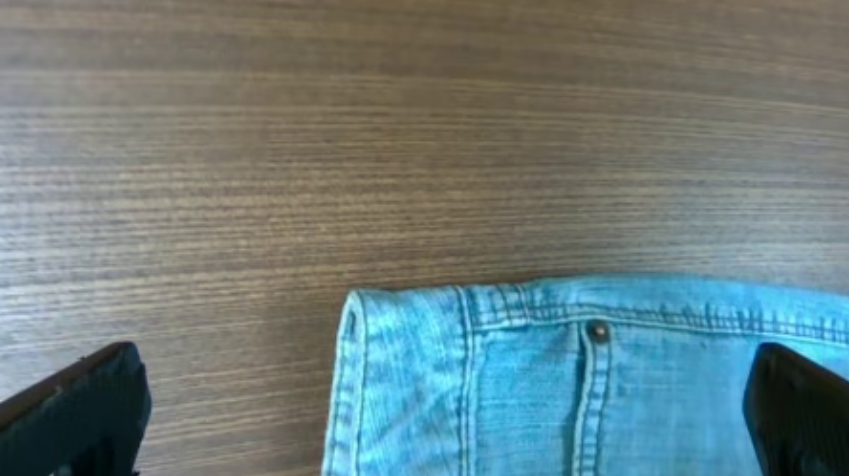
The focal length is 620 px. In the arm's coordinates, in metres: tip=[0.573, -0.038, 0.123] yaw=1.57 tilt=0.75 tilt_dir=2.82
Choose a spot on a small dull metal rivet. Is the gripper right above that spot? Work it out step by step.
Small dull metal rivet: at (599, 329)
Where the gripper would land: (346, 338)
Gap right in the picture ≈ 0.094 m
Gap up in the picture ≈ 0.003 m
Picture right, in the arm's axes = (cos(yaw), sin(yaw)) = (cos(1.57), sin(1.57)) = (0.001, 1.000)
Picture up, in the arm's axes = (-sin(yaw), cos(yaw)) = (-1.000, 0.001)
Move = gap right * picture right + gap up * picture up = 0.094 * (0.001, 1.000) + 0.003 * (-1.000, 0.001) = (-0.003, 0.094) m
New position = tip + move = (0.573, -0.038) + (-0.003, 0.094) = (0.570, 0.056) m
Length of the move = sqrt((-0.003)^2 + 0.094^2) = 0.094 m
Lined up (within 0.02 m)? 0.094 >= 0.02, so no
